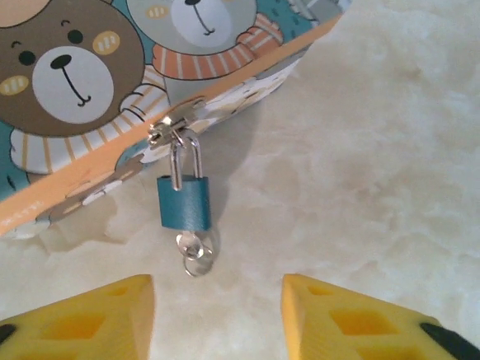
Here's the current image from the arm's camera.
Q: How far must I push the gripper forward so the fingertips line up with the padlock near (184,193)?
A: About 56 mm.
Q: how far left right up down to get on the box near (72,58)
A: Left by 44 mm and up by 60 mm.
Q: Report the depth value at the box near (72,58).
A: About 98 mm.
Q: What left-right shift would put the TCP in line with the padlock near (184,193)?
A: Left by 14 mm.
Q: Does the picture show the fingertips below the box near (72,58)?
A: Yes.
